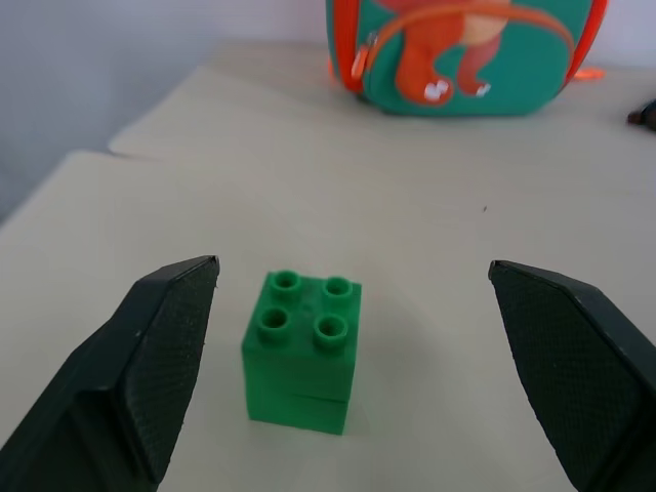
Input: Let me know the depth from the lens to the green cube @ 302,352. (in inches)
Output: 4.3 inches
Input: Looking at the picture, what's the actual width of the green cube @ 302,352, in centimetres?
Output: 3.1 centimetres
